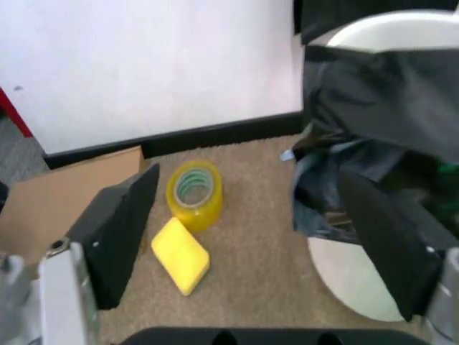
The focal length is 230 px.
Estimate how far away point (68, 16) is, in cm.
42.2
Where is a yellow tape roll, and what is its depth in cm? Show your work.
Location: (195, 187)
Edge pixels: (166, 196), (222, 196)
Size in the image = 222 - 166 = 56 px
Actual size ≈ 12.0 cm
Depth = focal length × actual size / size in the image = 230 × 12.0 / 56 = 49.3 cm
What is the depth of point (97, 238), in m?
0.076
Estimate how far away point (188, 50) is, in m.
0.479
